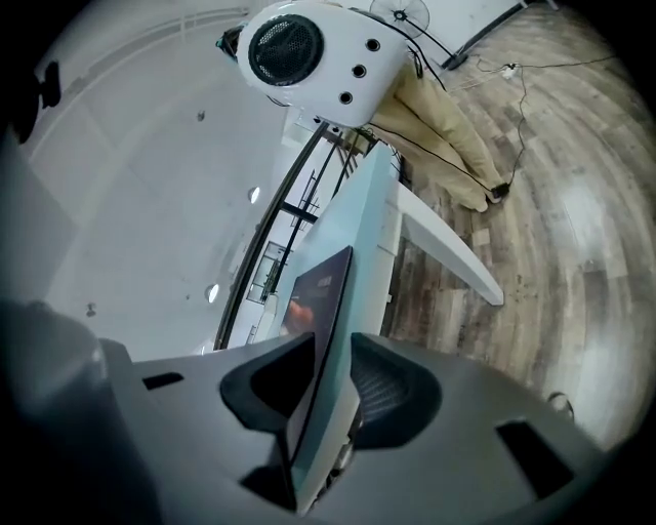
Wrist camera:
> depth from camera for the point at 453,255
around 0.25 m
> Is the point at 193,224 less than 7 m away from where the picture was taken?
yes
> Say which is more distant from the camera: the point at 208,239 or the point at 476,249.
the point at 208,239
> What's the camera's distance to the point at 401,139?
around 0.50 m
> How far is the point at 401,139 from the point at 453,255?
around 0.53 m
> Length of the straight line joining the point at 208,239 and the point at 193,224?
around 1.04 m
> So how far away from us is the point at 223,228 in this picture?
around 4.80 m
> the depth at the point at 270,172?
around 4.63 m
